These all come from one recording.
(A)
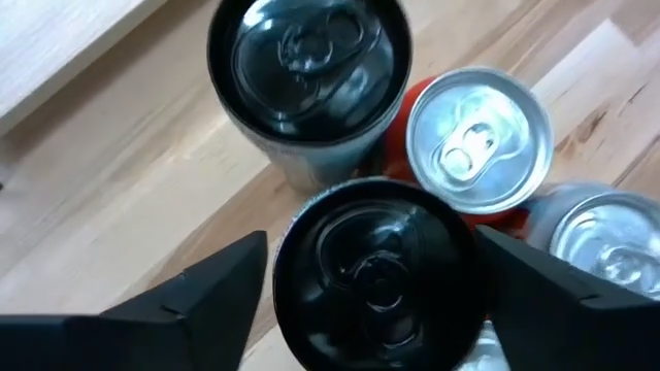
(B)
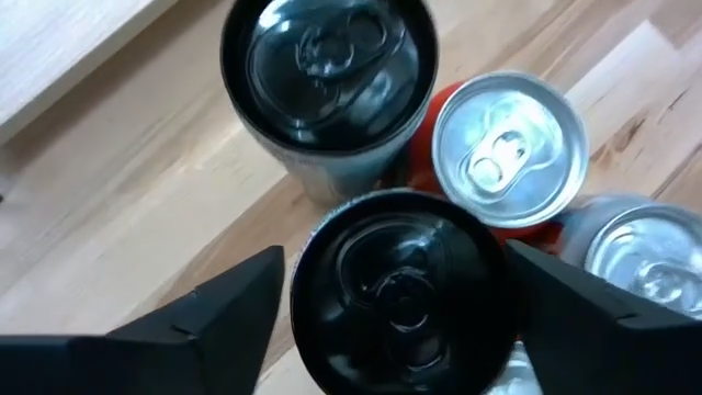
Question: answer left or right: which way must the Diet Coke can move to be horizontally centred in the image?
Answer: left

